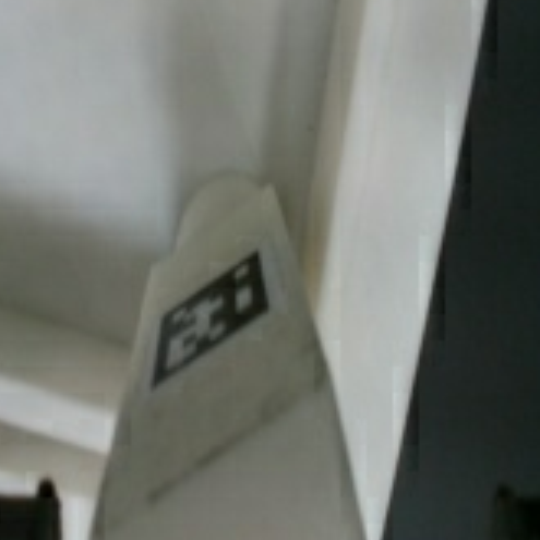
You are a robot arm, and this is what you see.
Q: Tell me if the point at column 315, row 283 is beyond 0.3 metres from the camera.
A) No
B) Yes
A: A
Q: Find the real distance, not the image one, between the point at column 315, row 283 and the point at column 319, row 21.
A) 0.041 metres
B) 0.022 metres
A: A
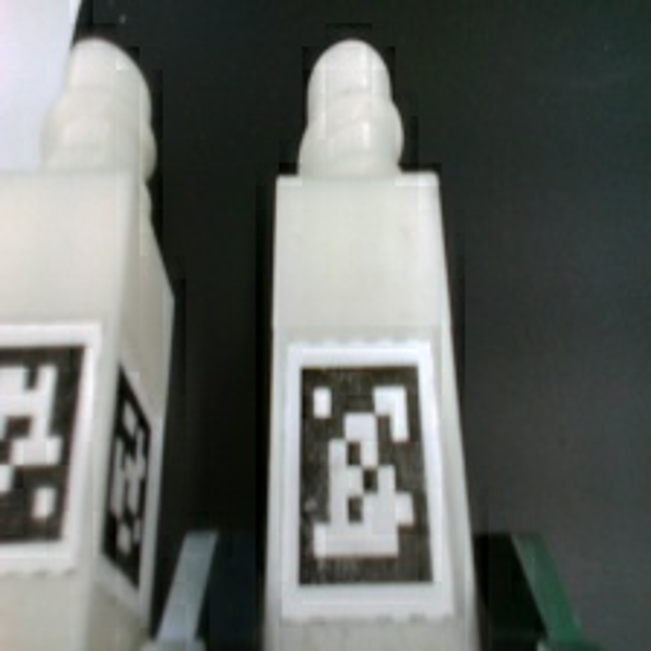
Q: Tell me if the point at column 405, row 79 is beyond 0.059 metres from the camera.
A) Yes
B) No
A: A
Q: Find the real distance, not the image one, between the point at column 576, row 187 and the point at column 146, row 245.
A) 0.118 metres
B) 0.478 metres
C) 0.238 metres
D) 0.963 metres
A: A
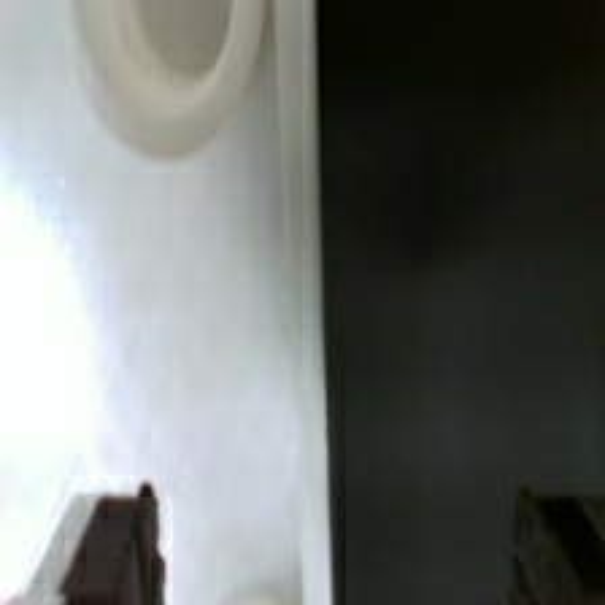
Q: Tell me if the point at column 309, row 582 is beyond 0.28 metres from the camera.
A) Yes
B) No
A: B
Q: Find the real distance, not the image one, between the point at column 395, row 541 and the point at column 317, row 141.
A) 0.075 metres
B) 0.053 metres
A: A
